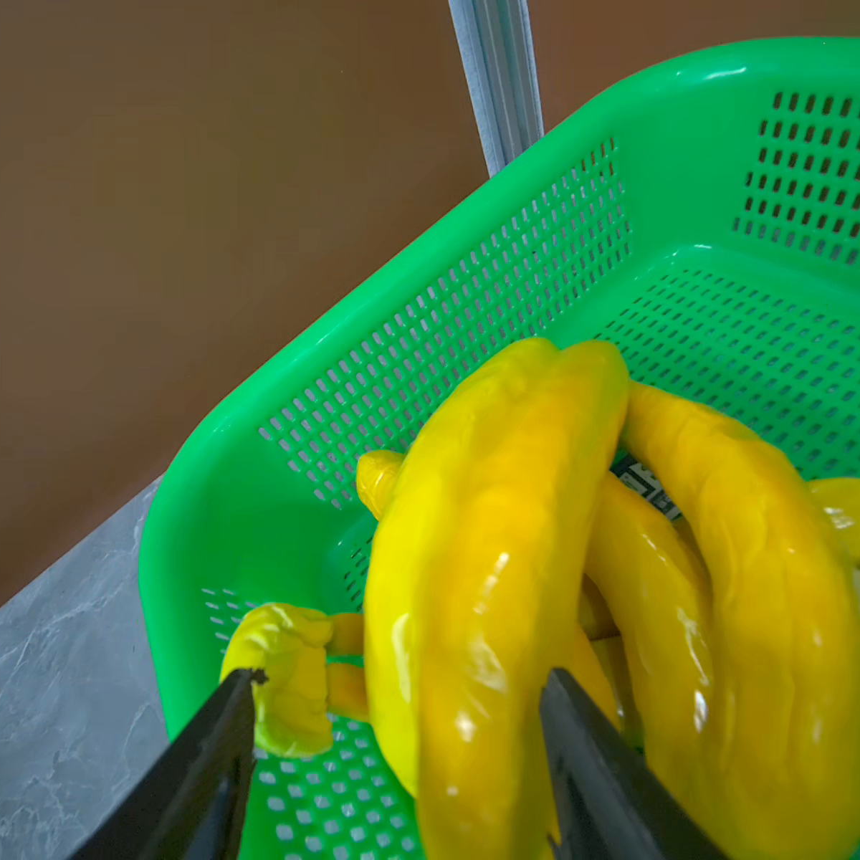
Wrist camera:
[request] How should I move, left or right, to get my gripper in line with the green basket seen at <843, 62>?
[reply] Right.
[request] up or down in the picture so the gripper points at the green basket seen at <843, 62>
[reply] Up.
[request] Along the tool's pointing axis, how far past the tip is the green basket seen at <843, 62>?
[reply] Approximately 19.1 cm.
